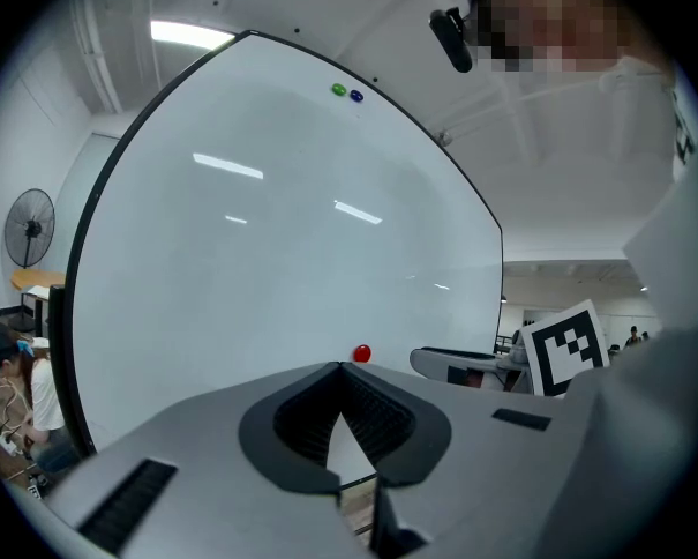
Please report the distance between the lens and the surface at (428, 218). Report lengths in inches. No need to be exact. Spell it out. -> thirteen inches
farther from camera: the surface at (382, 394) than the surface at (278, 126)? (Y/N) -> N
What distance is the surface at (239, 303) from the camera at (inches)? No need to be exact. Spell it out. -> six inches
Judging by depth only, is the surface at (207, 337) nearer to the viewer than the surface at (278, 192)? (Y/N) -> Y
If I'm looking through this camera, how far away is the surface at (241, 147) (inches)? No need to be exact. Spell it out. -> six inches
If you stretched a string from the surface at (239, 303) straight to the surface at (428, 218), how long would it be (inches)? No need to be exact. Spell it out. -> fourteen inches
